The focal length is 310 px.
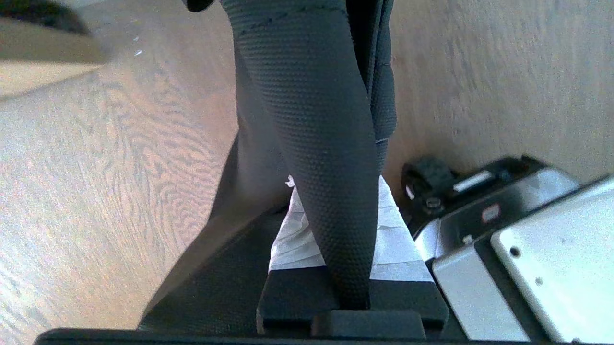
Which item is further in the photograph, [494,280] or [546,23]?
[546,23]

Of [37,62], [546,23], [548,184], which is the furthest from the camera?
[546,23]

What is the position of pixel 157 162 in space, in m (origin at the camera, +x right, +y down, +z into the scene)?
(-0.285, -0.026, 0.587)

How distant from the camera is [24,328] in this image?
0.642 m

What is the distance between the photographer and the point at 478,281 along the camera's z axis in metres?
0.407

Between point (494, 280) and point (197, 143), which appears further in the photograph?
point (197, 143)

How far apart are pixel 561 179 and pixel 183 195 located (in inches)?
26.27

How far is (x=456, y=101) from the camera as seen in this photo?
0.706 metres

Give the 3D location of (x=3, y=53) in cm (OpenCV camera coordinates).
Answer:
(-27.6, -11.1, 28.0)

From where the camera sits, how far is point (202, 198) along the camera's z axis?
63.2 cm

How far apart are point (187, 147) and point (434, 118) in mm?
534

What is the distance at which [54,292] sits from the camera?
0.627 m

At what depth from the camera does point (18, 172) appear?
1.749 ft

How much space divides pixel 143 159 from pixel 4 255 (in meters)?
0.318

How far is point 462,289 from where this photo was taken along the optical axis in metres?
0.405

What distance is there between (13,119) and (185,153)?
0.270m

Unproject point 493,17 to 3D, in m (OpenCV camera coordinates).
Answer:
(0.403, -0.342, 0.666)

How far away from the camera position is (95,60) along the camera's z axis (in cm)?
46.2

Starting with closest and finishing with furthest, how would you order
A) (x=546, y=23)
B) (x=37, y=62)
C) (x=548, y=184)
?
(x=37, y=62) → (x=548, y=184) → (x=546, y=23)

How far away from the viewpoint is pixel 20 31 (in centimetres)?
31.5

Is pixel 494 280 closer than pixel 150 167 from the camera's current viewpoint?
Yes

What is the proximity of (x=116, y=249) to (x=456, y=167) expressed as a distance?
30.77 inches

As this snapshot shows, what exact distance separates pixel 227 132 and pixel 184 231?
230 millimetres
